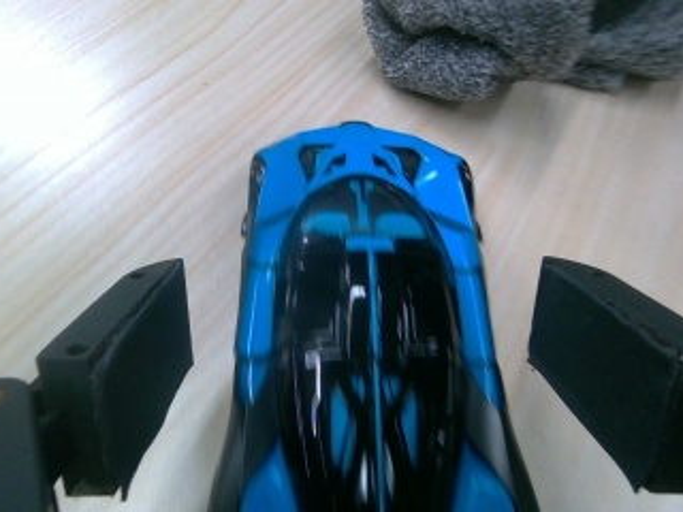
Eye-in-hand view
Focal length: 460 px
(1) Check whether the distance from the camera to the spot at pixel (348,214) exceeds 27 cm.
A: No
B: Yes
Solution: A: No
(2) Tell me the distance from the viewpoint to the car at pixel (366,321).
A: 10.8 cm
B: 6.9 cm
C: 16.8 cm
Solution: A: 10.8 cm
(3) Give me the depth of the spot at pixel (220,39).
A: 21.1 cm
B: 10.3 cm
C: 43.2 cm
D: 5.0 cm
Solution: A: 21.1 cm
